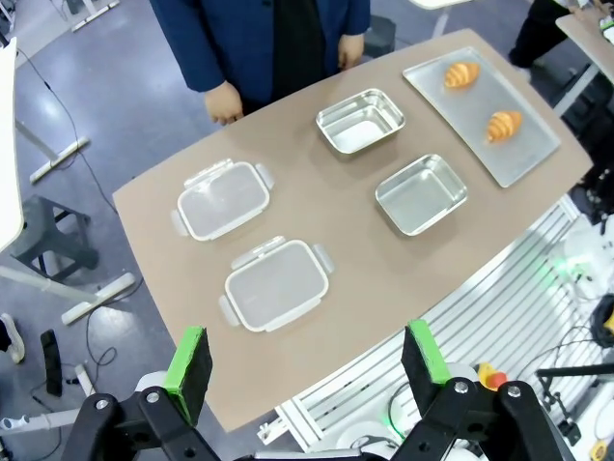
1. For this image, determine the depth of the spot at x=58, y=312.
~1502 millimetres.
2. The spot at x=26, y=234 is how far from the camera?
~1173 millimetres.
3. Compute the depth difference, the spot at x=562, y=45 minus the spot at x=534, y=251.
~1366 millimetres.
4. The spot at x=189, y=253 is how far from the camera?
~705 millimetres.
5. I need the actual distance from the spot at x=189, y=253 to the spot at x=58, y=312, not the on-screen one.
~1397 millimetres.
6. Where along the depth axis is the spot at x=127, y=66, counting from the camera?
~2053 millimetres.
